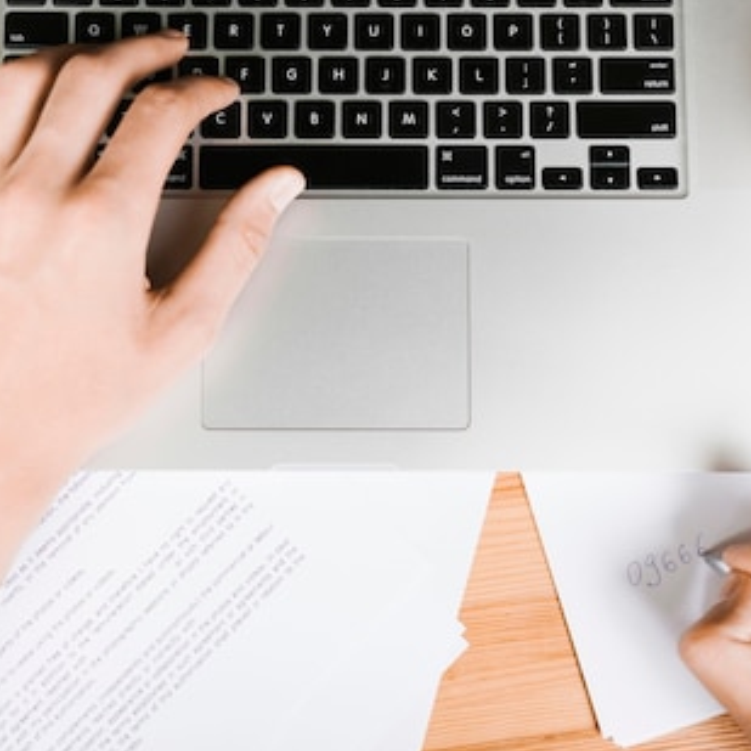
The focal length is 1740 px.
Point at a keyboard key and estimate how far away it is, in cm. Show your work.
Position in the image: (319, 166)
Opposite edges: (198, 164), (426, 168)
Span in pixels = √((426 - 198)² + (168 - 164)²) = 228 px
Real span ≈ 9.0 cm
Depth = focal length · real span / span in pixels = 1740 · 9.0 / 228 = 68.7 cm
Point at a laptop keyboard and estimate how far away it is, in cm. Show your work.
Position in the image: (390, 54)
Opposite edges: (6, 6), (681, 98)
Span in pixels = √((681 - 6)² + (98 - 6)²) = 681 px
Real span ≈ 26.8 cm
Depth = focal length · real span / span in pixels = 1740 · 26.8 / 681 = 68.5 cm
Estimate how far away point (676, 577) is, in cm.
69.3
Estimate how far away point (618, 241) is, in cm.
68.0
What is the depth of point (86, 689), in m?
0.691
